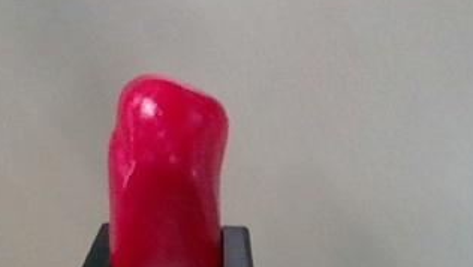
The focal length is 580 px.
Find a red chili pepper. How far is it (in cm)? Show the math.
Pixel: (166, 149)
Endpoints: (111, 245), (220, 248)
Span in pixels = √((220 - 111)² + (248 - 245)²) = 109 px
Physical span ≈ 2.4 cm
Depth = focal length × physical span / span in pixels = 580 × 2.4 / 109 = 12.8 cm
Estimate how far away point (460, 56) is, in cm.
34.5
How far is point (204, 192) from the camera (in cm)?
12.3
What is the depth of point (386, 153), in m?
0.355
